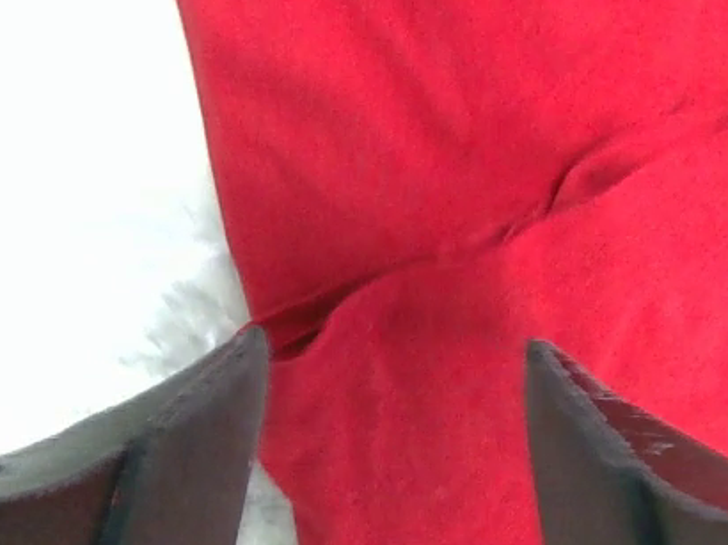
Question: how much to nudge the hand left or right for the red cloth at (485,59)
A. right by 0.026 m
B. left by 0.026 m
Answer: A. right by 0.026 m

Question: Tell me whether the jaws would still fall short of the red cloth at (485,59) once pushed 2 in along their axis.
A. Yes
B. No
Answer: A. Yes

